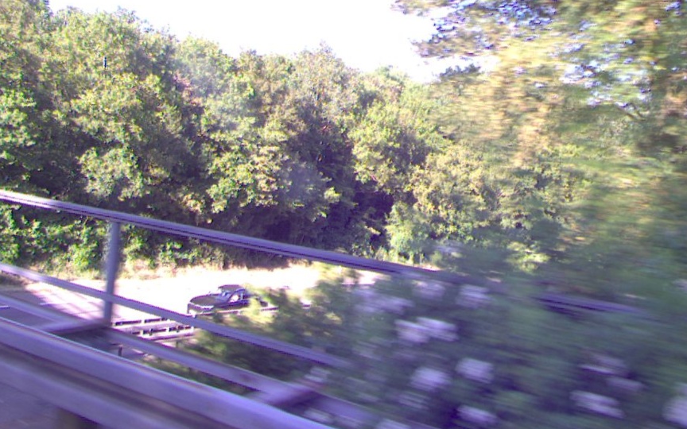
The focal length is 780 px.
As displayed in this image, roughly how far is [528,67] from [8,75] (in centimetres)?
4211

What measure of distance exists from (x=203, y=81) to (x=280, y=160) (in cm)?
775

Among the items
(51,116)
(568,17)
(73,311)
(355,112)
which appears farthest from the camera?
(355,112)

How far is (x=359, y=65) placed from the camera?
7116cm

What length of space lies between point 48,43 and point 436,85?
39386 millimetres

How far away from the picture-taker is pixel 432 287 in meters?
3.46

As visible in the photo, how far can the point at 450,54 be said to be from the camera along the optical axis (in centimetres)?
1631

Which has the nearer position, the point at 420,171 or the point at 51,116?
the point at 51,116

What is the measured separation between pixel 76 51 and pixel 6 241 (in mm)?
11531

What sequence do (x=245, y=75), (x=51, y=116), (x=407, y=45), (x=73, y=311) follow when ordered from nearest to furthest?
(x=407, y=45), (x=73, y=311), (x=51, y=116), (x=245, y=75)

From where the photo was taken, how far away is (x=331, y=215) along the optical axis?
7128cm

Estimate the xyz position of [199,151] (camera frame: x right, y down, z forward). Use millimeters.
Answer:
(-9903, -4247, 55144)

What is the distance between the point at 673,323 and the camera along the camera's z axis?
9.32 feet

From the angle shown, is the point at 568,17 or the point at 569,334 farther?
the point at 569,334

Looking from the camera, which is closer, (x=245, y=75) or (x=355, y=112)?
(x=245, y=75)

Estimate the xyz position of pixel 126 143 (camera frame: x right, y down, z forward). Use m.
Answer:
(-12.81, -4.09, 47.33)

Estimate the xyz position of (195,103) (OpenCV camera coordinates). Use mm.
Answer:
(-9979, -7264, 53742)

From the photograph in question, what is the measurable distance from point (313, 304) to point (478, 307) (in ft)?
17.0

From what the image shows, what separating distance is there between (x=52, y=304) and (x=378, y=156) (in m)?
34.0

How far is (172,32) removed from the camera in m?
67.3

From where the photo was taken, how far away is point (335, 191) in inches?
2806

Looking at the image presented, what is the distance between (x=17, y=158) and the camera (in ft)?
147

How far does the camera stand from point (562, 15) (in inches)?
110
